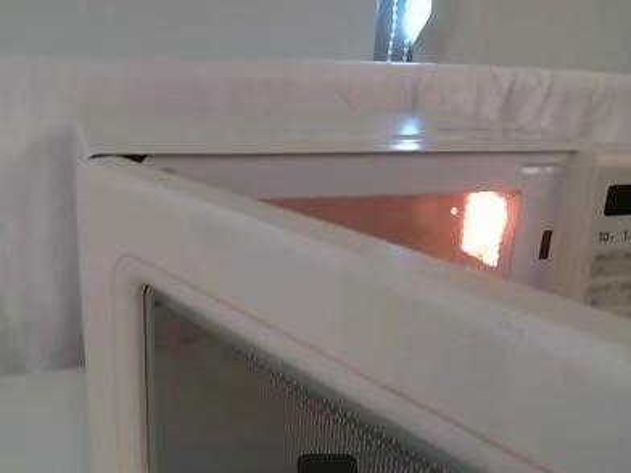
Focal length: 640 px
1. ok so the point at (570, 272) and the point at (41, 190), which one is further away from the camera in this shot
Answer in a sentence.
I think the point at (41, 190).
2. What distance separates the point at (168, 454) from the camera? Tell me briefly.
Approximately 0.33 m.
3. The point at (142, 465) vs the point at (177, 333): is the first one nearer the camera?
no
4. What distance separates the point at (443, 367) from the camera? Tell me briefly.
Approximately 0.19 m.
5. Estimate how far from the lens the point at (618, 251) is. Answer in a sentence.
The camera is 0.49 m from the point at (618, 251).
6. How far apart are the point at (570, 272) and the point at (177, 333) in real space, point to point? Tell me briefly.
roughly 0.31 m
